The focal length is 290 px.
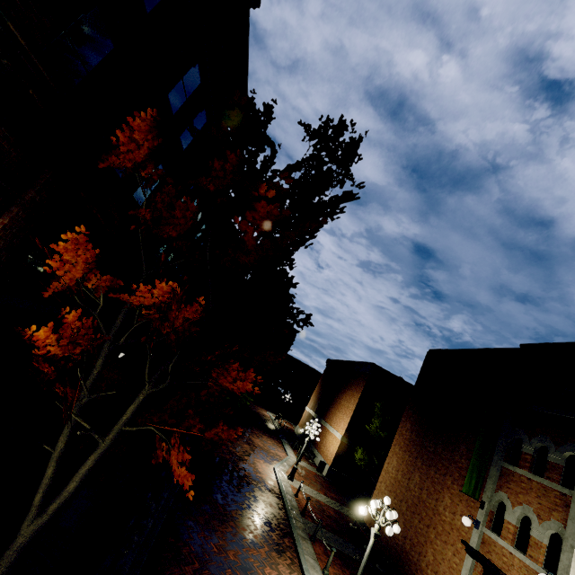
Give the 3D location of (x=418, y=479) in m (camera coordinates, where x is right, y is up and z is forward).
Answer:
(6.86, -10.07, 15.09)

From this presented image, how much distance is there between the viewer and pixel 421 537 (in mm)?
13141

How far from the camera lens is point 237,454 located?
60.9 ft

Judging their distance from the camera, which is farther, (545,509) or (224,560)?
(545,509)

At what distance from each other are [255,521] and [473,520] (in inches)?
340

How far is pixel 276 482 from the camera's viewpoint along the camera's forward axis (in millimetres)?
17500

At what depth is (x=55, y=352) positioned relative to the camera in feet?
16.0

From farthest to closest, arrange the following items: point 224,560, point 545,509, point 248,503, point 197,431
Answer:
point 248,503
point 545,509
point 224,560
point 197,431

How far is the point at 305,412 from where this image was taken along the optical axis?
3791 cm

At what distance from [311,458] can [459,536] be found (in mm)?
18216

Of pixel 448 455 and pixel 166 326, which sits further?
pixel 448 455

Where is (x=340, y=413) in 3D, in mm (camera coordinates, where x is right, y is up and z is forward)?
(5171, -12211, 27812)

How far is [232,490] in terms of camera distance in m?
13.5

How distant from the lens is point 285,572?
388 inches

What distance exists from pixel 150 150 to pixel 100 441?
5.57 m

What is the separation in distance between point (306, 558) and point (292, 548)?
69 cm

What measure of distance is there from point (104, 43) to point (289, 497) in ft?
65.5

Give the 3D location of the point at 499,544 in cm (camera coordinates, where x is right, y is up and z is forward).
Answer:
(755, -912, 1022)

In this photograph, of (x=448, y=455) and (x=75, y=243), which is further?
(x=448, y=455)

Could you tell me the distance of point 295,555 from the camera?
11.1m

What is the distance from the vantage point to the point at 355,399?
2656 cm

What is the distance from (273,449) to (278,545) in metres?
13.6

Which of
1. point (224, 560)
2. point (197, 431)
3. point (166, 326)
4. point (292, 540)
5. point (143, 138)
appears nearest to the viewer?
point (143, 138)
